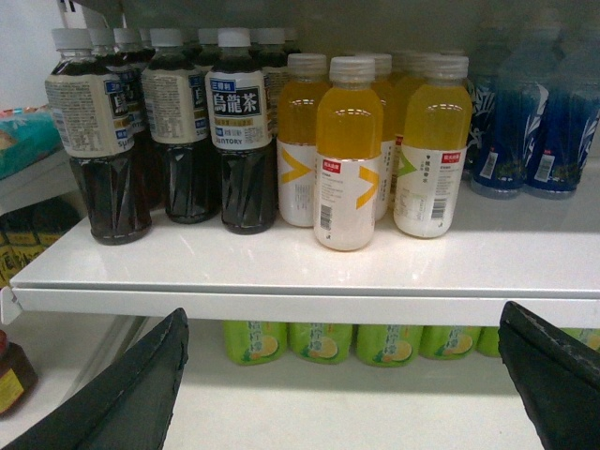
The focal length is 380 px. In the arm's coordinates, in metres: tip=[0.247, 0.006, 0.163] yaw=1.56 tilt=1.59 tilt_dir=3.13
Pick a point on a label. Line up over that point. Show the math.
Label: pixel (88, 103)
Spot straight below the gripper: below the image
Offset right in the image: about -0.214 m
Offset up in the image: about 0.279 m
Image right, in the arm's axes = (cos(yaw), sin(yaw)) = (cos(1.56), sin(1.56)) = (0.011, 1.000)
Image up, in the arm's axes = (-sin(yaw), cos(yaw)) = (-1.000, 0.011)
Move = offset right * image right + offset up * image up = -0.214 * (0.011, 1.000) + 0.279 * (-1.000, 0.011) = (-0.281, -0.211) m
Goal = tip + move = (0.247, 0.006) + (-0.281, -0.211) = (-0.034, -0.205) m
Distance to move = sqrt((-0.281)^2 + (-0.211)^2) = 0.351 m
Lined up to begin with (within 0.02 m)? 0.351 >= 0.02, so no
